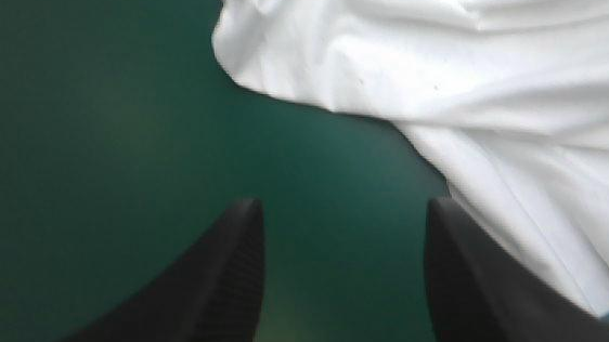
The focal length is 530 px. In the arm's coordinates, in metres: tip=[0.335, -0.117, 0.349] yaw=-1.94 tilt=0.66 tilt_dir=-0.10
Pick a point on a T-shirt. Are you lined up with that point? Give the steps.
T-shirt: pixel (488, 57)
Where the gripper would land, going straight down: (424, 238)
Offset right in the picture ≈ 0.053 m
Offset up in the picture ≈ 0.120 m
Picture right, in the arm's axes = (cos(yaw), sin(yaw)) = (cos(-1.94), sin(-1.94)) = (-0.361, -0.933)
Picture up, in the arm's axes = (-sin(yaw), cos(yaw)) = (0.933, -0.361)
Move = offset right × picture right + offset up × picture up = 0.053 × (-0.361, -0.933) + 0.120 × (0.933, -0.361) = (0.093, -0.093) m
New position = tip + move = (0.335, -0.117) + (0.093, -0.093) = (0.428, -0.210) m
Length of the move = √(0.093² + (-0.093)²) = 0.132 m
Lined up (within 0.02 m)? 0.132 ≥ 0.02, so no
